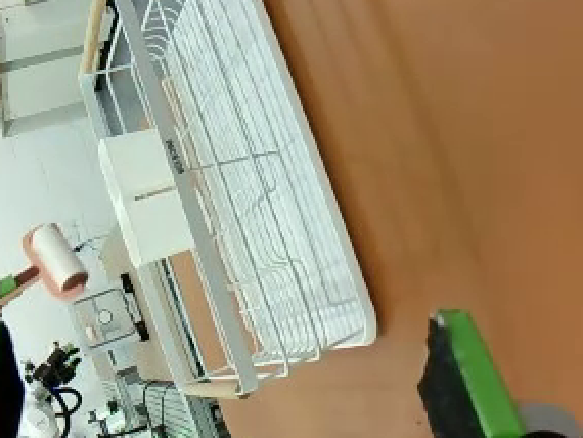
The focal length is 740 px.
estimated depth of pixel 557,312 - 45.2 centimeters
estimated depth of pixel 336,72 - 63.2 centimeters
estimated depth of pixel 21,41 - 468.1 centimeters
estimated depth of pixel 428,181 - 55.1 centimeters
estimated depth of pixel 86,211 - 525.4 centimeters
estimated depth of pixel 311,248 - 74.1 centimeters
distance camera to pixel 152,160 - 85.1 centimeters
